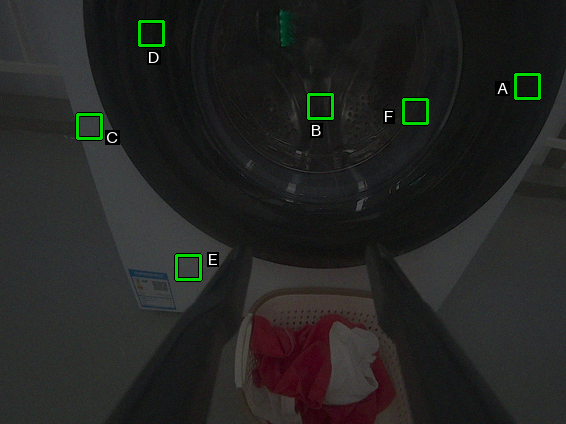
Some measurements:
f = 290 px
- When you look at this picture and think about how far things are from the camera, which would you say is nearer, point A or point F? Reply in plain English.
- It's point A.
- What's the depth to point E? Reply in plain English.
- 20.4 inches.
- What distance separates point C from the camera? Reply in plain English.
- I'd say 15.2 inches.
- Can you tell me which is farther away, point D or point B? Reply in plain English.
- Point B is more distant.
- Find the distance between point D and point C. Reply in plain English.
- That's roughly 6.1 inches.
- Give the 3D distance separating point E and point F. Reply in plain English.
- The distance is about 17.3 inches.
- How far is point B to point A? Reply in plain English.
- Close to 9.2 inches.
